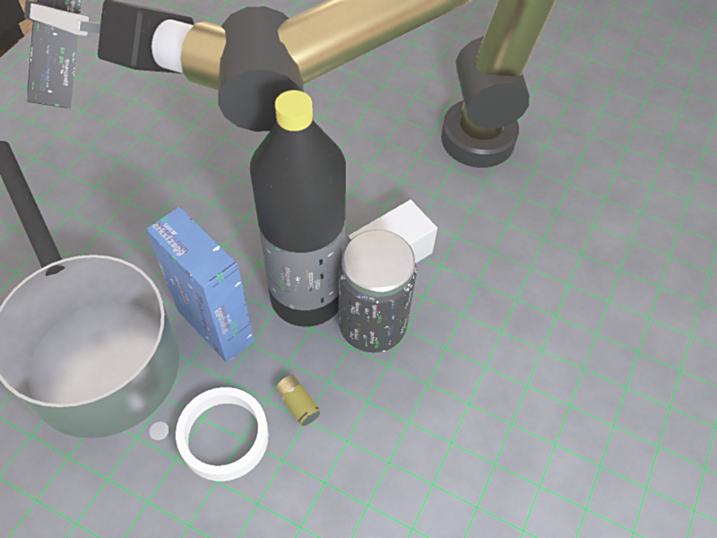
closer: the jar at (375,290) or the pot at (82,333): The jar
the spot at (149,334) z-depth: 82 centimetres
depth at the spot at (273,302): 82 centimetres
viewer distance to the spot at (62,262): 76 centimetres
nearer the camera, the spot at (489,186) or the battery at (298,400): The battery at (298,400)
